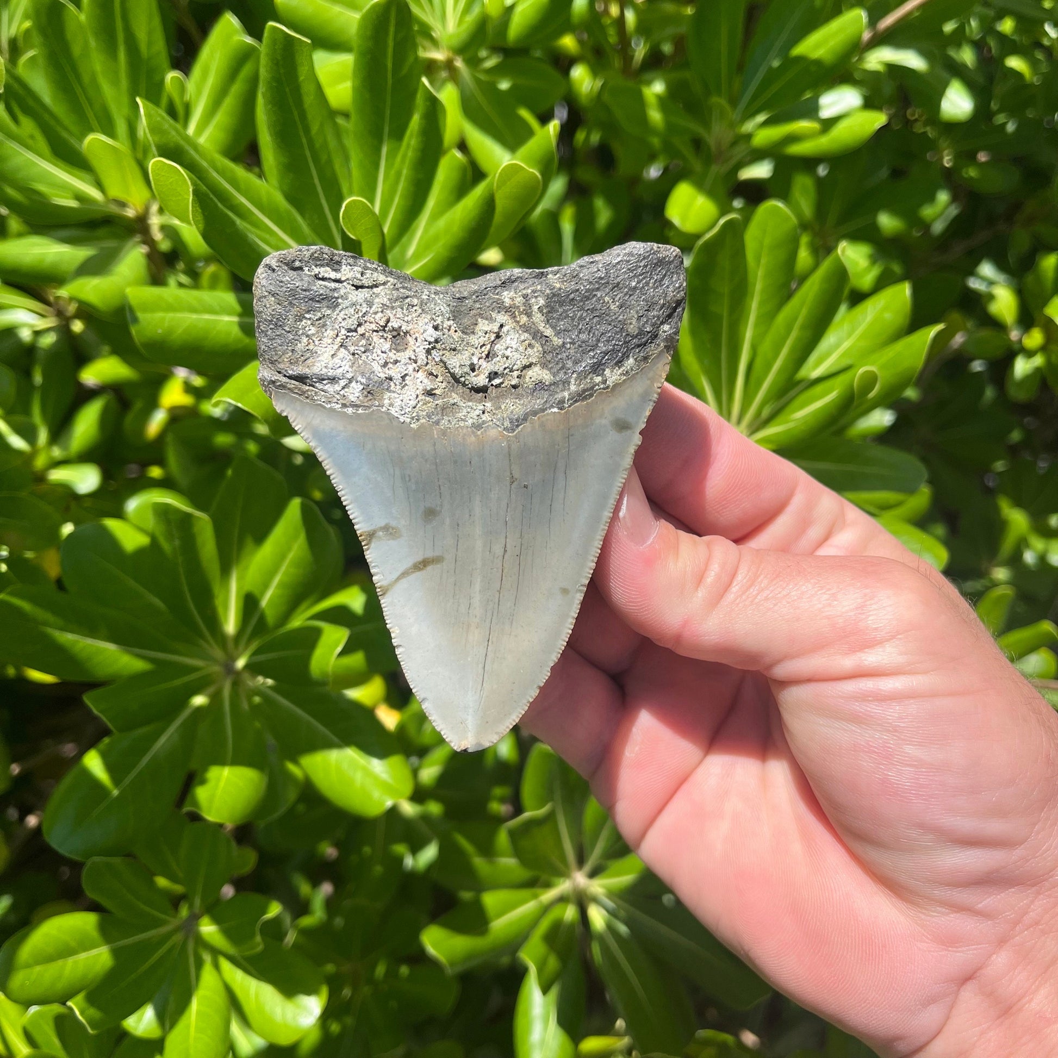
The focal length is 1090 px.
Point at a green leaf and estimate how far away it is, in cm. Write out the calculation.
Pixel: (299, 135)
Endpoints: (272, 22), (327, 244)
Span in pixels = √((327 - 272)² + (244 - 22)²) = 229 px
True span ≈ 5.5 cm
Depth = focal length · true span / span in pixels = 1090 · 5.5 / 229 = 26.2 cm
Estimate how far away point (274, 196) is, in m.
0.266
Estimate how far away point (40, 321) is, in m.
0.316
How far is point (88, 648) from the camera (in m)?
0.274
